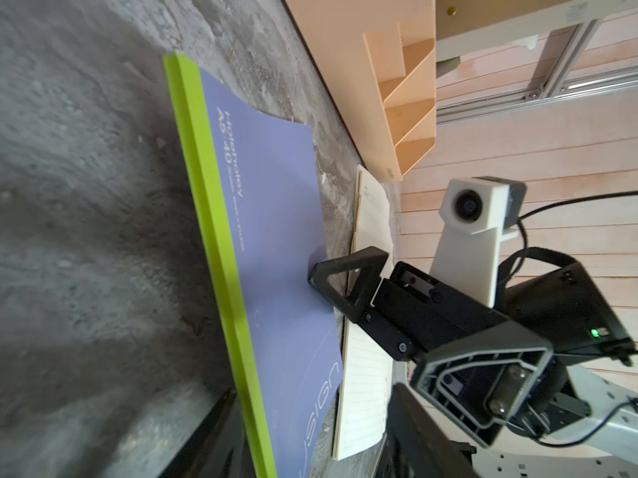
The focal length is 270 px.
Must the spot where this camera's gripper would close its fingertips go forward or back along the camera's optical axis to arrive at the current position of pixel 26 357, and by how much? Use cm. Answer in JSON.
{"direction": "back", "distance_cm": 3.3}

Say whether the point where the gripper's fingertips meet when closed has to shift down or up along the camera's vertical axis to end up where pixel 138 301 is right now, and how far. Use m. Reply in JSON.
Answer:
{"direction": "up", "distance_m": 0.033}

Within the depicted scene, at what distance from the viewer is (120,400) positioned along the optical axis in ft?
0.262

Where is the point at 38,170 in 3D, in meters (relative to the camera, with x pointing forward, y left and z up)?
(0.065, 0.069, 0.016)

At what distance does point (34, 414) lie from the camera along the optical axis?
62 mm

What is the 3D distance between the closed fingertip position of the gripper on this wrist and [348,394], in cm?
19.2

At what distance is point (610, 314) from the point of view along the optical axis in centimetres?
18.7

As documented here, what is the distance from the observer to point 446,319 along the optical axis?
184 mm

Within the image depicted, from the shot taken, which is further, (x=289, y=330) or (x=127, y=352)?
(x=289, y=330)

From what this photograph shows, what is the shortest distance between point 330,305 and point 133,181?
0.562ft

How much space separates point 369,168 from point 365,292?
200 mm

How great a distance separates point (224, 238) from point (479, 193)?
0.520 ft

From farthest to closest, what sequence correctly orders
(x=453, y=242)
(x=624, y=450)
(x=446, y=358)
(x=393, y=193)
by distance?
(x=393, y=193) > (x=624, y=450) > (x=453, y=242) > (x=446, y=358)

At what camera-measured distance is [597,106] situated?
2.248ft

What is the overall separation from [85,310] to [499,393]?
0.176m

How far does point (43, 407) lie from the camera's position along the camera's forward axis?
0.210ft

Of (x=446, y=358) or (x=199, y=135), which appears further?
(x=446, y=358)

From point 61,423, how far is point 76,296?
0.030 m

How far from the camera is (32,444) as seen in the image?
0.202ft

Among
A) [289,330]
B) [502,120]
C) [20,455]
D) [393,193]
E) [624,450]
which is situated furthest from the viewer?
[502,120]

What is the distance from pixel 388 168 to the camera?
367mm

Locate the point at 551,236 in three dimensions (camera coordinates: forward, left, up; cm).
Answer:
(69.3, -59.4, 0.6)

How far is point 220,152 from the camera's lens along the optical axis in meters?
0.093

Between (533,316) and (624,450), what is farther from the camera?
(624,450)

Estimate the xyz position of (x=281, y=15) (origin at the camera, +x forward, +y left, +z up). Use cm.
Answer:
(17.9, 2.5, 13.8)

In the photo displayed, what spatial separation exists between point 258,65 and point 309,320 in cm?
15.0

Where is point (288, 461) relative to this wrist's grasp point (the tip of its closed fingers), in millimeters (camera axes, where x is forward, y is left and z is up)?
(38, 14, -52)
